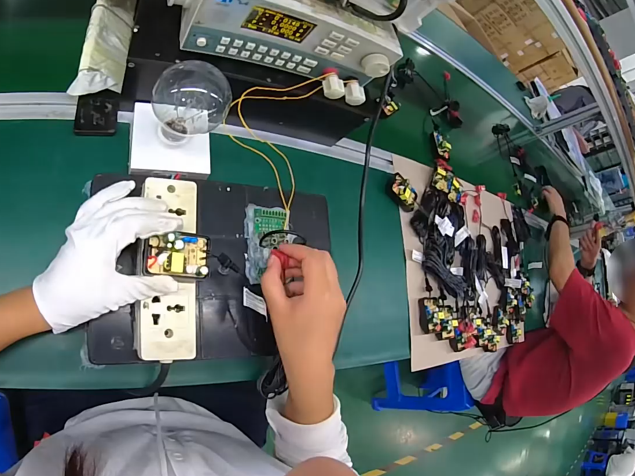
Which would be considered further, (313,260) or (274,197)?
(274,197)

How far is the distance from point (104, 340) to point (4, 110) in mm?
291

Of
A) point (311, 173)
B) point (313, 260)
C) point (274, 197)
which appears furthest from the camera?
point (311, 173)

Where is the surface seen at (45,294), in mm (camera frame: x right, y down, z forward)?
(-219, 41, 225)

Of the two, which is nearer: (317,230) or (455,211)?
(317,230)

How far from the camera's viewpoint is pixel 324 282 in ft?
1.05

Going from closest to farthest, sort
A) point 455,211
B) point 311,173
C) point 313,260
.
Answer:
point 313,260 → point 311,173 → point 455,211

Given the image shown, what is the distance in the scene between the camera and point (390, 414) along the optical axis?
5.150 feet

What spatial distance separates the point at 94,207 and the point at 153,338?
0.13 m

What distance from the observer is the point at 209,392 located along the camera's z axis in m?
0.47

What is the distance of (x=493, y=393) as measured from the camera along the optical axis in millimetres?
1027

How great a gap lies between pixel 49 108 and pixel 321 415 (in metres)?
0.47

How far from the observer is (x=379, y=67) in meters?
0.35

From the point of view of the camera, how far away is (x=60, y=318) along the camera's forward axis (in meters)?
0.23

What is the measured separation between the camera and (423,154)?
692mm

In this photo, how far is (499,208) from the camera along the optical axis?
2.720 feet

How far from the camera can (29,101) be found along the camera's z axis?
0.28 metres

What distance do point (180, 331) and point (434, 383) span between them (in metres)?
1.67

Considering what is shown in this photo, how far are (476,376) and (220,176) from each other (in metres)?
1.13

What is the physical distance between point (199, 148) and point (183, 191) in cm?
7.7

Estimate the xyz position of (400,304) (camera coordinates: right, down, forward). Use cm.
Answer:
(13.2, 9.9, 53.8)

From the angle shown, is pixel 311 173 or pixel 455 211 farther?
pixel 455 211

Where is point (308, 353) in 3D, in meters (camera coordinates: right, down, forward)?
(-0.006, 0.109, 0.324)
